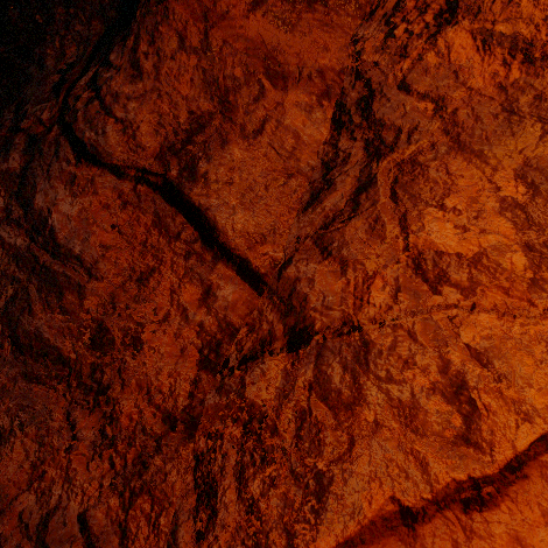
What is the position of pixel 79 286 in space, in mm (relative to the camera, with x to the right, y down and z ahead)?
(-617, 42, 1182)

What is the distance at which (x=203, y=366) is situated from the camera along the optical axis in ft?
3.44

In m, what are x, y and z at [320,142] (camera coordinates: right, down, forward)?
(0.17, -0.48, 1.43)

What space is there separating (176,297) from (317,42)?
1058mm

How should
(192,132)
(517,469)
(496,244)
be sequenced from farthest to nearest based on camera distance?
(192,132)
(496,244)
(517,469)

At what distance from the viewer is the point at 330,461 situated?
0.82 m

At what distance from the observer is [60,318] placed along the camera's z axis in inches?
46.1

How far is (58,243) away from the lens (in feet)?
4.07

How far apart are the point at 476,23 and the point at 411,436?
4.10ft

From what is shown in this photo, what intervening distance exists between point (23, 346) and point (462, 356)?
1.30 metres

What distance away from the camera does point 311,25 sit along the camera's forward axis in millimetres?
1442

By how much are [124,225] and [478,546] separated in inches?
50.0

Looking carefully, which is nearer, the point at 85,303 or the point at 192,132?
the point at 85,303

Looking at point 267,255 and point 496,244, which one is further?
point 267,255

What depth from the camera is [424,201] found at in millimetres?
1121

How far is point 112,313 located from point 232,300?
1.22 ft

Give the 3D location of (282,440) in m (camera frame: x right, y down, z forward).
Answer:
(0.02, 0.40, 0.86)

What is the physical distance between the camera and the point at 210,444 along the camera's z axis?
3.03ft

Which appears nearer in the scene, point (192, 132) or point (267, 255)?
point (267, 255)

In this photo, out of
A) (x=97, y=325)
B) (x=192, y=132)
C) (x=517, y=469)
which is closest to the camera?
(x=517, y=469)

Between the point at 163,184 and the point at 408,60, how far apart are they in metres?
0.92

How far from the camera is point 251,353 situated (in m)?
1.02

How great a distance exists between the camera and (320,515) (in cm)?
77
